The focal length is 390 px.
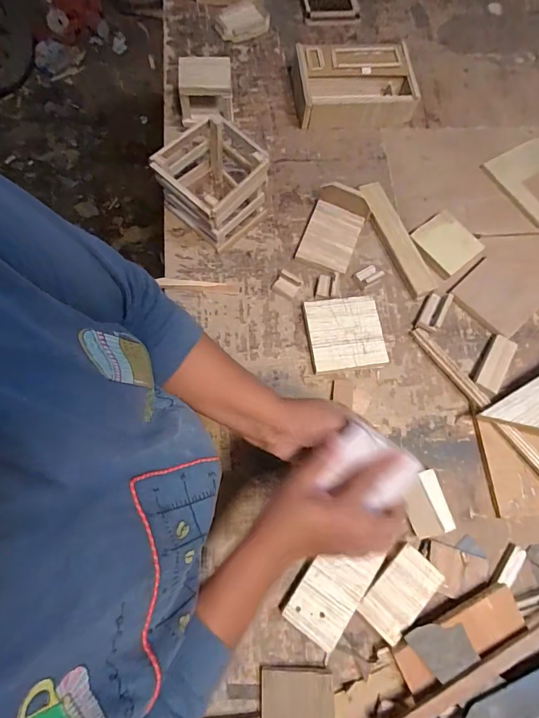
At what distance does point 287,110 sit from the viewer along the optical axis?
753 mm

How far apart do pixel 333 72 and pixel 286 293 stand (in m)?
0.44

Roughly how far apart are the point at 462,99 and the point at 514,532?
0.81m

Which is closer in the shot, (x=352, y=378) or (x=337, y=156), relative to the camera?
(x=352, y=378)

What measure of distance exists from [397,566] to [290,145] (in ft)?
2.35

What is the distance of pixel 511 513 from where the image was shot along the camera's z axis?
1.793 ft

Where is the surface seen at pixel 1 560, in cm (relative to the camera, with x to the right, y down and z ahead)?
(-13.1, 9.9, 19.0)

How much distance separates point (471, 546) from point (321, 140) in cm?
72.0

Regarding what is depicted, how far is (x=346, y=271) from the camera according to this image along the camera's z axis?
2.172 ft

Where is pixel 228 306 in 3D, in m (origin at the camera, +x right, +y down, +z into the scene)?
(-0.066, -0.084, 0.627)

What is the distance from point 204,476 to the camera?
36.3cm

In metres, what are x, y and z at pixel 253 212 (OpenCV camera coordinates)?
(-0.028, -0.250, 0.661)

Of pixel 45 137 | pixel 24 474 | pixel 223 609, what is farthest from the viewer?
pixel 45 137

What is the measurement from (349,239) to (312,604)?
0.55 meters

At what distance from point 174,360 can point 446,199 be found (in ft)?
1.99

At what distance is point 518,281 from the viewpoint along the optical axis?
26.26 inches

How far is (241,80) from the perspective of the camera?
764mm

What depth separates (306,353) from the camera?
615 mm

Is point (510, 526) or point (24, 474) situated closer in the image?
point (24, 474)

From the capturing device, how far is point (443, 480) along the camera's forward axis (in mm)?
565

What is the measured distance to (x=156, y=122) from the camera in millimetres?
1695

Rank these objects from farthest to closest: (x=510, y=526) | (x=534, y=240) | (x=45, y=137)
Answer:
(x=45, y=137), (x=534, y=240), (x=510, y=526)

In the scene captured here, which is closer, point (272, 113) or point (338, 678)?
point (338, 678)
